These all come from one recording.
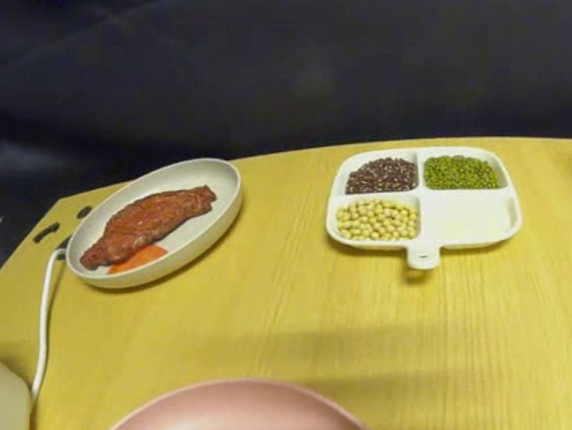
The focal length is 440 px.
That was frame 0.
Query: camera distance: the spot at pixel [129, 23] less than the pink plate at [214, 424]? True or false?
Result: false
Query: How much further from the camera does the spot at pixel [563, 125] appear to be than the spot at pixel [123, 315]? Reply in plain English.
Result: Approximately 10.3cm.
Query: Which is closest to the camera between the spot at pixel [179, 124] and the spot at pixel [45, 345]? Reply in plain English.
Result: The spot at pixel [45, 345] is closer.
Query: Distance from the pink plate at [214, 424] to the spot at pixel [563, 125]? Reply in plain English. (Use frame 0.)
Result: Somewhere around 51.8cm.
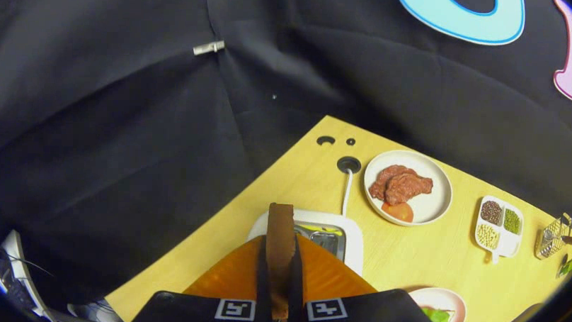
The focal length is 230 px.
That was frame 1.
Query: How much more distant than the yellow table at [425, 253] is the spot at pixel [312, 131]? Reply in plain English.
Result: I'd say 26.9cm.
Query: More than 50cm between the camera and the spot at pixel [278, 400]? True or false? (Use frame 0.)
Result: false
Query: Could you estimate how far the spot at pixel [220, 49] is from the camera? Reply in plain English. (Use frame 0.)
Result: Looks like 49.0cm.
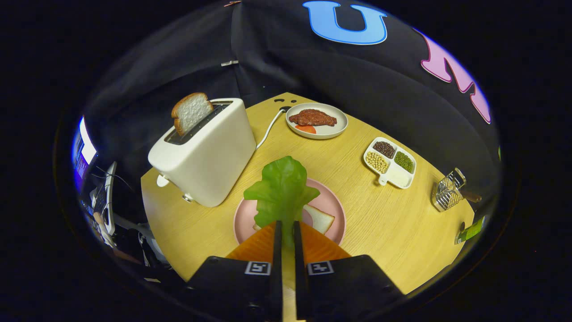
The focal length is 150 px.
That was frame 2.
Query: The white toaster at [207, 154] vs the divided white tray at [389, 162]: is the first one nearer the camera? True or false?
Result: true
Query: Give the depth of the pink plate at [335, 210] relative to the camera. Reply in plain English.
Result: Depth: 24.5cm.
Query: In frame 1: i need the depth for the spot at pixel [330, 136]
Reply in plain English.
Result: It's 58.5cm away.
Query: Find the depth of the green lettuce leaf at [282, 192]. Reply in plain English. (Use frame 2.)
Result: That's 16.4cm.
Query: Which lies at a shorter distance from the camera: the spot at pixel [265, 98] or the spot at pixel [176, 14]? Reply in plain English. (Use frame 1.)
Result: the spot at pixel [176, 14]
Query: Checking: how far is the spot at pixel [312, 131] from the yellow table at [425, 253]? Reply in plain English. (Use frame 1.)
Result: Close to 43.2cm.
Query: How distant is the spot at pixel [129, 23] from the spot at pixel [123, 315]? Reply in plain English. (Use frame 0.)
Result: Estimated: 40.1cm.
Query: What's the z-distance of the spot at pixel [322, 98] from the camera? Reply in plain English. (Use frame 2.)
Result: The spot at pixel [322, 98] sits about 56.1cm away.
